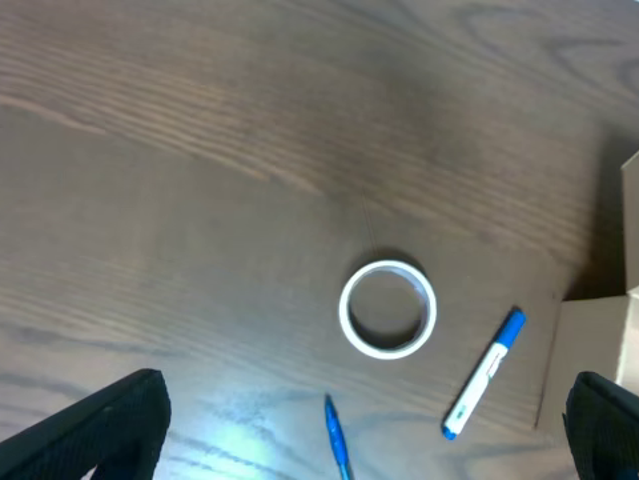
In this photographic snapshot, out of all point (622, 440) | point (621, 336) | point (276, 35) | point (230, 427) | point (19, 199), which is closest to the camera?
point (622, 440)

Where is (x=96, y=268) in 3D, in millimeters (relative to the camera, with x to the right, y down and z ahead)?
(-206, 27, 423)

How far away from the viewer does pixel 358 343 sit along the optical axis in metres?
0.401

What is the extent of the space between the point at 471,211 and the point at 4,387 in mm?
464

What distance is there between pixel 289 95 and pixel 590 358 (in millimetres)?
384

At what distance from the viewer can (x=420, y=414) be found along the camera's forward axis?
40.5 cm

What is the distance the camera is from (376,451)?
399mm

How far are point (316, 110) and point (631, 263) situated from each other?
331 mm

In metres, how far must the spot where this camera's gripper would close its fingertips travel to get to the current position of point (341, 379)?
0.330

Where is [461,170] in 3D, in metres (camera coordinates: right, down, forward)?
(0.152, -0.075, 0.449)

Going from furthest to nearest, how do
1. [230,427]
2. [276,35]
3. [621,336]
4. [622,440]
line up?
[276,35], [230,427], [621,336], [622,440]

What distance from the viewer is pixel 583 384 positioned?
3.30 inches

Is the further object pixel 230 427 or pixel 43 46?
pixel 43 46

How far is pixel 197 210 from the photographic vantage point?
0.435 meters

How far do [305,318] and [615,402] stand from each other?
356mm

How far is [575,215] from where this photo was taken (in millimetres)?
444

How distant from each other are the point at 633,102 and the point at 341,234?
0.380 meters

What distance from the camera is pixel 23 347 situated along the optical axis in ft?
1.347

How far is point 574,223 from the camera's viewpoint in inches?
17.40

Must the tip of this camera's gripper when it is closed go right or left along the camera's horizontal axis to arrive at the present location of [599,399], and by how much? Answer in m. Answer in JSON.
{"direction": "right", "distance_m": 0.045}

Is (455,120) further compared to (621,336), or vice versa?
(455,120)

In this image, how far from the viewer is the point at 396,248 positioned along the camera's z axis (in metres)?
0.433

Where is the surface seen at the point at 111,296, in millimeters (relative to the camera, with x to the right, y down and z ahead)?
(-191, 52, 419)

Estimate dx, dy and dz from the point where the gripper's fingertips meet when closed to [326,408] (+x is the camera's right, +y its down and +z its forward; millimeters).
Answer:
(-1, 123, 309)

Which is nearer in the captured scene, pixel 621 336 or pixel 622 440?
pixel 622 440

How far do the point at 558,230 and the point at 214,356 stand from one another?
0.373m

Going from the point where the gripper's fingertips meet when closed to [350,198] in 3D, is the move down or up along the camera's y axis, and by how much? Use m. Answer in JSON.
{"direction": "up", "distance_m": 0.077}
